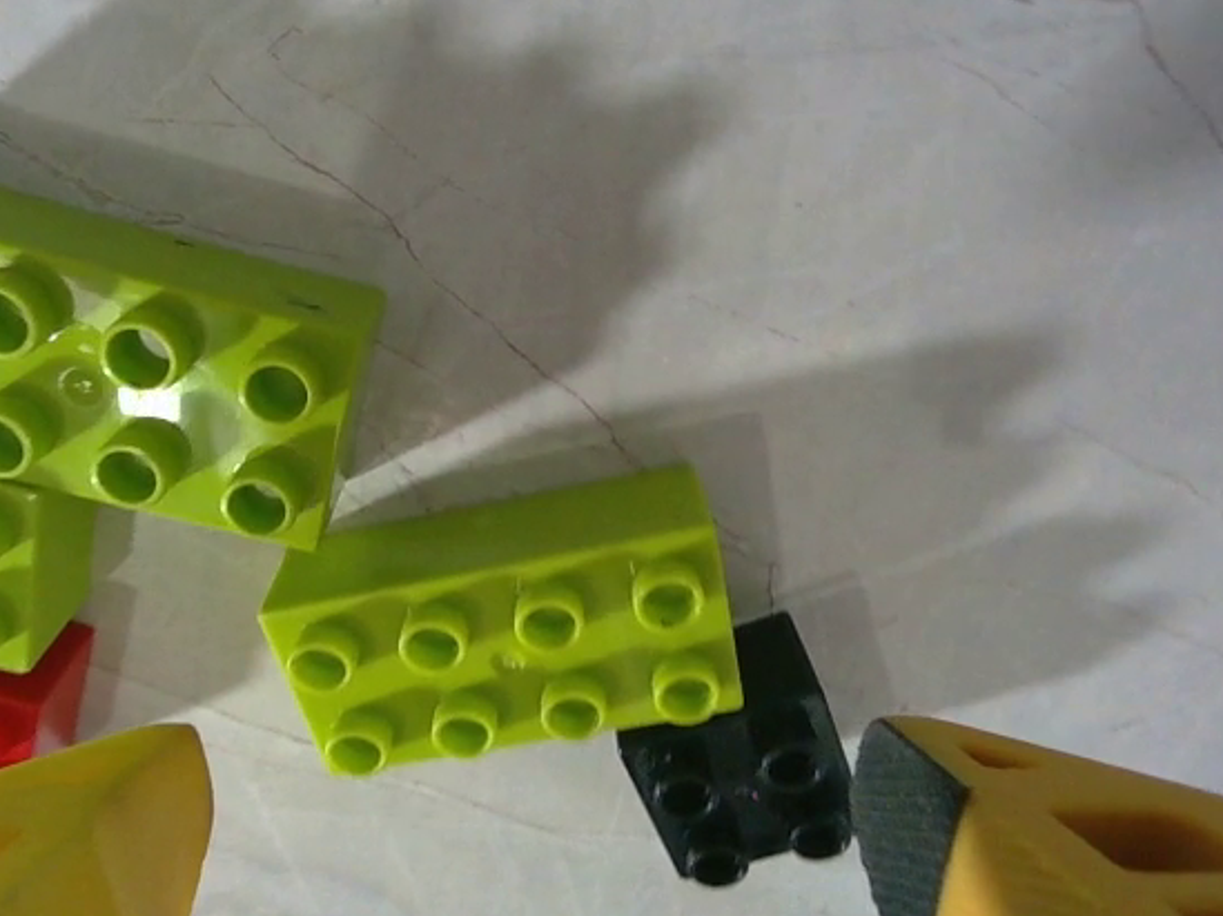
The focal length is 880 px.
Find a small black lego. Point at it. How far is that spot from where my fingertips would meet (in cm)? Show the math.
Where the fingertips would meet: at (533, 769), depth ≈ 9.3 cm
Small black lego: at (754, 761), depth ≈ 12.9 cm
Ahead = object depth − fingertip depth = 12.9 − 9.3 = 3.6 cm
Right of the fingertips ≈ 3.3 cm
Down from the fingertips ≈ 1.2 cm
Distance = √(ahead² + right² + down²) = √(3.6² + 3.3² + 1.2²) = 5.0 cm
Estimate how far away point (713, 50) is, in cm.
10.6
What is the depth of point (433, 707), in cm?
12.7
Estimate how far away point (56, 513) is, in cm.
12.1
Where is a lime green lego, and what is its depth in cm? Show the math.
Pixel: (497, 649)
Edges: (283, 673), (724, 585)
Span in pixels = √((724 − 283)² + (673 − 585)²) = 450 px
Real span ≈ 6.1 cm
Depth = focal length × real span / span in pixels = 880 × 6.1 / 450 = 11.9 cm
